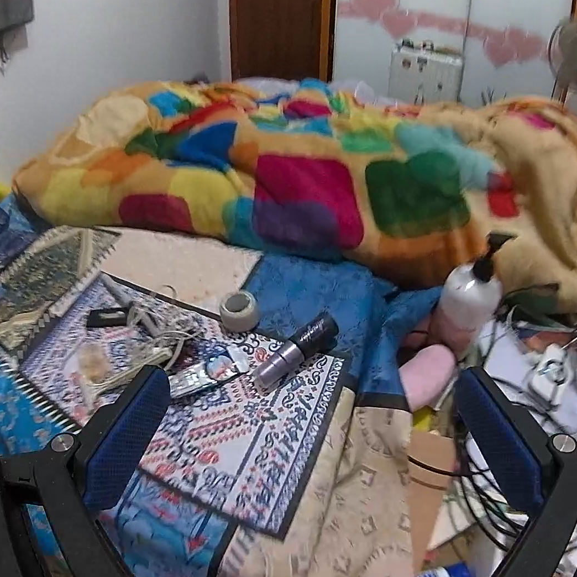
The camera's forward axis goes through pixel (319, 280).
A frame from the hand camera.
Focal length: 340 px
Suppose the camera sits at the origin with axes x right, y down, z forward. Where, in centimeters, is the foil wrapper?
(-8.9, 9.1, 28.8)
Please provide the camera-relative position of the white pump bottle as an (x, y, z) triple in centimeters, using the convention x right, y down, z forward.
(18.2, 1.9, 35.8)
What is the camera-relative position of the tape roll, in centimeters, with the axes x right, y down, z forward?
(-7.1, 3.4, 33.8)
